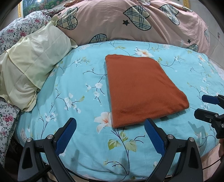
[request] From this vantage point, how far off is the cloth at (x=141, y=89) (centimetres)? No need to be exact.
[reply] Somewhere near 24 cm.
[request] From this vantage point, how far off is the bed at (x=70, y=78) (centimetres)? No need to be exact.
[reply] Somewhere near 35 cm.
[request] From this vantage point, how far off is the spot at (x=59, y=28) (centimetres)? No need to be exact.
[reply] Somewhere near 43 cm.
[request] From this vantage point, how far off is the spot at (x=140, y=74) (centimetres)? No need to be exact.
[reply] Somewhere near 28 cm.
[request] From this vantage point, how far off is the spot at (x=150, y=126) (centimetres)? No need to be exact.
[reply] Somewhere near 9 cm.
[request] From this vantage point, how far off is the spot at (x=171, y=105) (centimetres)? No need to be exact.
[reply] Somewhere near 20 cm.
